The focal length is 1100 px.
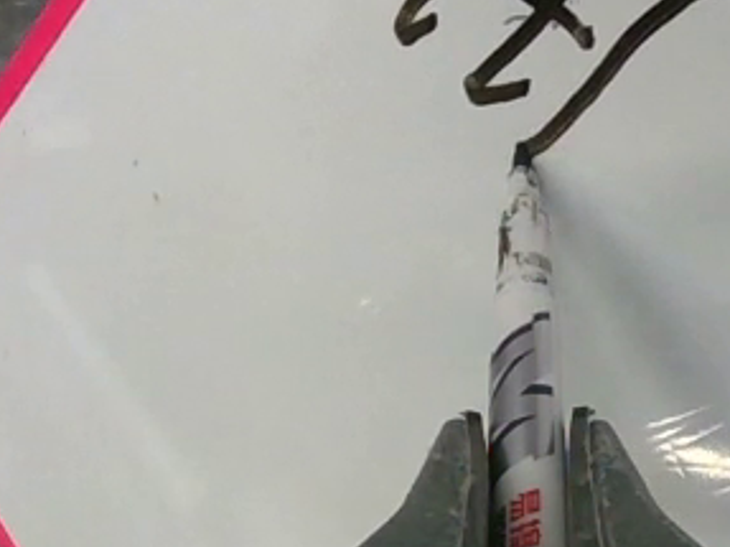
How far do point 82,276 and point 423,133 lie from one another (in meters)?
0.102

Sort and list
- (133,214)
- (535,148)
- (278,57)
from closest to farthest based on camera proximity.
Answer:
(535,148), (278,57), (133,214)

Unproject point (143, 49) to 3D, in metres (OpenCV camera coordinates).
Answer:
(-0.043, -0.044, 0.232)

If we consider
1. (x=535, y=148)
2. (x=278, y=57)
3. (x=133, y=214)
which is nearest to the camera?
(x=535, y=148)

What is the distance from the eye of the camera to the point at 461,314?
19.8cm

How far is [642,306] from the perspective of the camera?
174 millimetres

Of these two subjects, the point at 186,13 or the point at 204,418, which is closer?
the point at 186,13

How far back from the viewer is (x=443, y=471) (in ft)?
0.379

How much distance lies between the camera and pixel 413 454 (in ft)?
0.695

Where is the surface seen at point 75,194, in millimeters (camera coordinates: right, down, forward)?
(-62, -17, 256)

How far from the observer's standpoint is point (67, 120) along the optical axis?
251mm

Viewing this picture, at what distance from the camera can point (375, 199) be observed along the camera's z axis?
20.4 cm

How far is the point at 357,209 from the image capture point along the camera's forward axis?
0.207 m

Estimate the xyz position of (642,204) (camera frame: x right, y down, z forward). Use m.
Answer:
(0.044, -0.011, 0.170)

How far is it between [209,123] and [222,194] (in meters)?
0.014

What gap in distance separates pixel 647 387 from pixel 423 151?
57 millimetres

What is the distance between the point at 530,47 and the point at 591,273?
3.8cm

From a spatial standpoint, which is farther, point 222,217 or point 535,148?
point 222,217

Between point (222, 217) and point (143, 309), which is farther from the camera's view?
point (143, 309)

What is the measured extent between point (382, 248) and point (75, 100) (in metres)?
0.083

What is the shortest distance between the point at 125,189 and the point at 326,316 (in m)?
0.057

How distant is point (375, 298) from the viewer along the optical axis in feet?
0.686

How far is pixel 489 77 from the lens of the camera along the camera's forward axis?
0.183 meters
